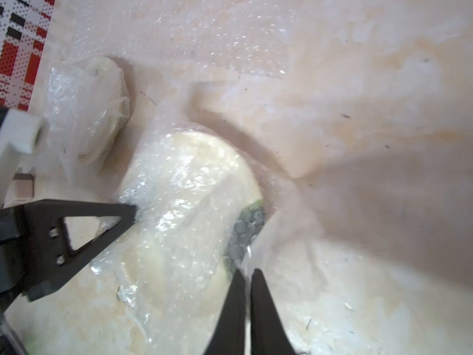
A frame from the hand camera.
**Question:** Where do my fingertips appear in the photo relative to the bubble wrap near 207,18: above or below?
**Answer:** below

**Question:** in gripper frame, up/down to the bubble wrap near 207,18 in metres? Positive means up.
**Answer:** 0.116

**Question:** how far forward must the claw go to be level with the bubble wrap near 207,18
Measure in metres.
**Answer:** 0.229

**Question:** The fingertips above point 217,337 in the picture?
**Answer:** yes

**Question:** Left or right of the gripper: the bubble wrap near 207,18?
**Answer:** left

